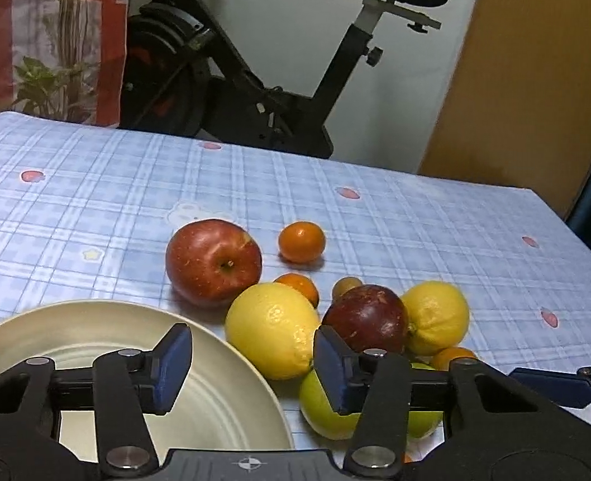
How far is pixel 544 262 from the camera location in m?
0.487

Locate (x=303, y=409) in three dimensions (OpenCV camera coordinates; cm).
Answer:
(0.6, 9.8, 23.0)

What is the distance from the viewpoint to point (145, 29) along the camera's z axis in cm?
110.8

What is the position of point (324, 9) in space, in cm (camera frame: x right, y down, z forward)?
(10.9, -74.6, 121.8)

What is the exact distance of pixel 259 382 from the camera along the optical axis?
22.7 cm

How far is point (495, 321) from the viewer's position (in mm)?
366

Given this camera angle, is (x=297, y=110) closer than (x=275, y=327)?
No

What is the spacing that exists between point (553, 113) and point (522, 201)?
18.0cm

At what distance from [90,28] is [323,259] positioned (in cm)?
94.8

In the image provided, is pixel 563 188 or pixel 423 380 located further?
pixel 563 188

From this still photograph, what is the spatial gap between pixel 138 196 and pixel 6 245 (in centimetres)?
14.0

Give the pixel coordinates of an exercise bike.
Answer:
[253, 83]

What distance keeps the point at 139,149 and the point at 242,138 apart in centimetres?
78.4

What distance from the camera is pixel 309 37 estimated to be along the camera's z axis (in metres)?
1.279

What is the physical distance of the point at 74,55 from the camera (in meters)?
0.887

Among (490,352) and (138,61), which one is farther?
(138,61)

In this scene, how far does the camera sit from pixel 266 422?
21.4 cm

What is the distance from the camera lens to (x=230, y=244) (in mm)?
275

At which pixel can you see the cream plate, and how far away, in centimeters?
[35,338], 21.3 centimeters
